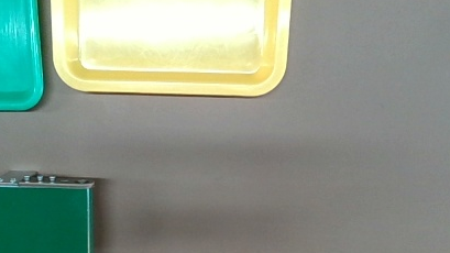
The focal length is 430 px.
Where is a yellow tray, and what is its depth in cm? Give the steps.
Location: (173, 2)
Opposite edges: (52, 5), (289, 5)
Apparent span = 289 - 52 = 237 px
Real span: about 26.3 cm
Distance from the camera = focal length * real span / apparent span = 430 * 26.3 / 237 = 47.7 cm
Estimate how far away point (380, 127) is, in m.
0.522
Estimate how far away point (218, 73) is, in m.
0.506
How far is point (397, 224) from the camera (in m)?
0.550
